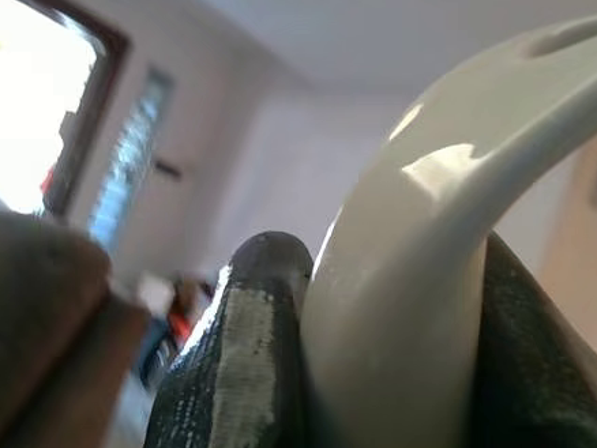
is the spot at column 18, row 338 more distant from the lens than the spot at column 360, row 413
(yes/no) yes
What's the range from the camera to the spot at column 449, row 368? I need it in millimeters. 60 millimeters
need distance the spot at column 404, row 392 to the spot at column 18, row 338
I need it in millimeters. 909 millimeters
